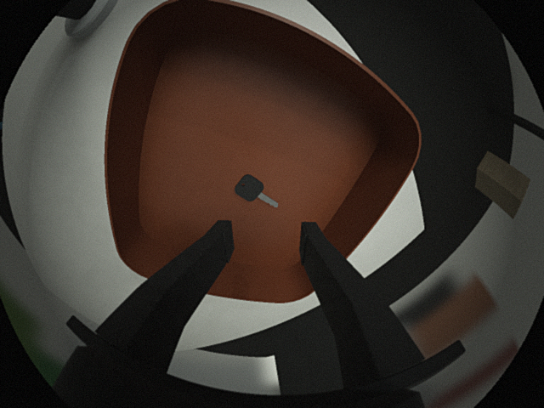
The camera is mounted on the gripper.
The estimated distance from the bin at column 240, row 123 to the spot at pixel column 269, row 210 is 11 cm.
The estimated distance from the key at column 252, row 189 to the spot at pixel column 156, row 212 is 13 cm.
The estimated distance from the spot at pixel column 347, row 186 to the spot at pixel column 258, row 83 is 16 cm.
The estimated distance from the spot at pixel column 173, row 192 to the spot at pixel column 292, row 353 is 174 cm.
